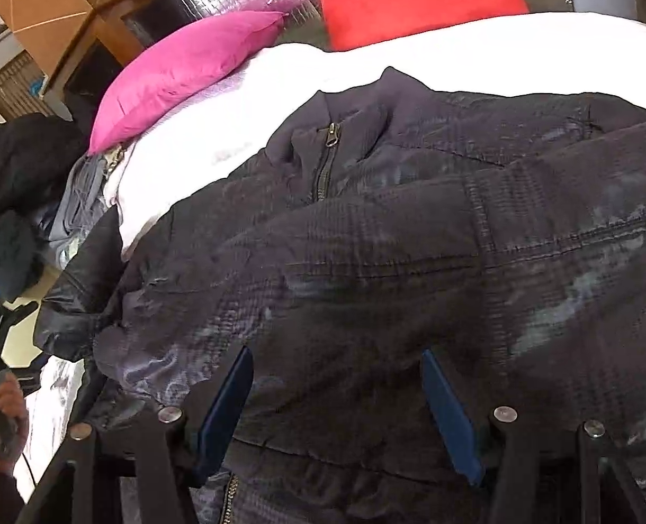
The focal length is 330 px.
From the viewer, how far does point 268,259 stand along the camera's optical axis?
184 millimetres

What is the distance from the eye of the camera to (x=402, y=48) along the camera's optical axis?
349mm

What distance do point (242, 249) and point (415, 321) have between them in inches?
4.65

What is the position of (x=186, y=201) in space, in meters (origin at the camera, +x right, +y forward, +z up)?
(-0.153, 0.341, 0.068)

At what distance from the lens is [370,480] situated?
101 mm

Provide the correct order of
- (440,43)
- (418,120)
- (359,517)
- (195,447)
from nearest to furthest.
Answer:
(195,447), (359,517), (418,120), (440,43)

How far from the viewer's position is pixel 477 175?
0.155m

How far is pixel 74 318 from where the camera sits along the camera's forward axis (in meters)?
0.236

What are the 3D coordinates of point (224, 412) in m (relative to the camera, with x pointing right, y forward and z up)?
(-0.028, 0.083, -0.043)

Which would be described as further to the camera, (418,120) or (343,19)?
(343,19)

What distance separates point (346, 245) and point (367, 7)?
21.39 inches

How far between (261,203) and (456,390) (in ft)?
0.685

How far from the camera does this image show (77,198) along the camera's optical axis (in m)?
0.534

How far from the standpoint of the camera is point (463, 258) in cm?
13.7

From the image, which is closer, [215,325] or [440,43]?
[215,325]

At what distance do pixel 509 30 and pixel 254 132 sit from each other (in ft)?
1.188

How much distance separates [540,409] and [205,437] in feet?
0.348

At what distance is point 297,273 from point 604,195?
158 mm

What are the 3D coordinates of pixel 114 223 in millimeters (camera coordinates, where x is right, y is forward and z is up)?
(-234, 311, 43)

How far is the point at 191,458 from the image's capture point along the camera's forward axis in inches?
2.45

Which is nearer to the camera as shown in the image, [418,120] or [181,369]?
[181,369]

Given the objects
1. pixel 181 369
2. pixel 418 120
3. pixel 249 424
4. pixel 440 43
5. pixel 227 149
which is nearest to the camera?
pixel 249 424

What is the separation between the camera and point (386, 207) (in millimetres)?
173
